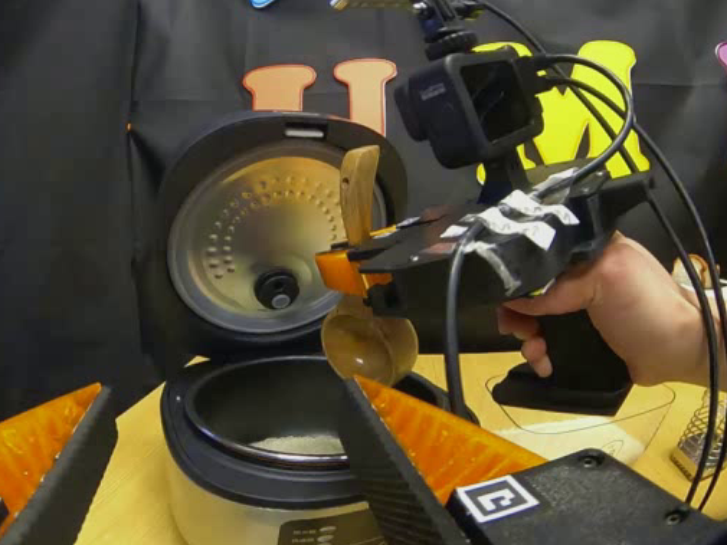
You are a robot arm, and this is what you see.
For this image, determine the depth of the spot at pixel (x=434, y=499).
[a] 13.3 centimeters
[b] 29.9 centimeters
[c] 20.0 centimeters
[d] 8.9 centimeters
[d] 8.9 centimeters
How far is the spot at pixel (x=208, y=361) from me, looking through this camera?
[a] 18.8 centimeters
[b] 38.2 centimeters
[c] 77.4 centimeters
[b] 38.2 centimeters
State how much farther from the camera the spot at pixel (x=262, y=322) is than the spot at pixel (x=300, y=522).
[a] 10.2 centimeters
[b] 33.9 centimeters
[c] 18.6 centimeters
[c] 18.6 centimeters
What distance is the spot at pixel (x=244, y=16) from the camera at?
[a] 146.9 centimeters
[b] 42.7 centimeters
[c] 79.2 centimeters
[c] 79.2 centimeters
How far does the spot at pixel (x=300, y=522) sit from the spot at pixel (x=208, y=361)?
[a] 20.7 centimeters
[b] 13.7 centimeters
[a] 20.7 centimeters
